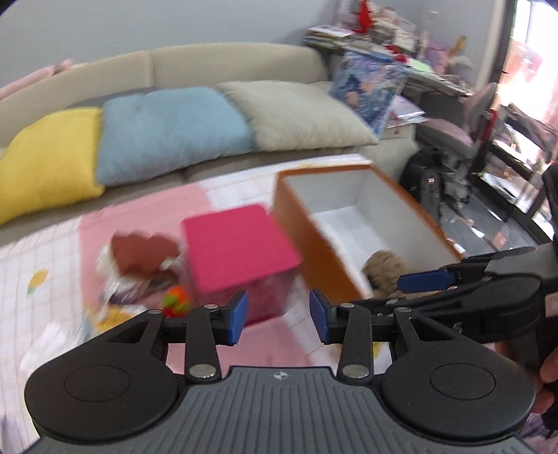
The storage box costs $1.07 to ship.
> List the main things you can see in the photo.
Sofa, cushions, boxes, toys, mat, desk, gripper
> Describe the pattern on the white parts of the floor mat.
The white parts of the mat have small marks scattered in repeating rows.
> Is the small orange-green toy at (176,300) more distant from the camera than 45 cm? Answer yes or no.
no
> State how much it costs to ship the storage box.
$1.07
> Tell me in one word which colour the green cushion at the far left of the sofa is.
Yellow
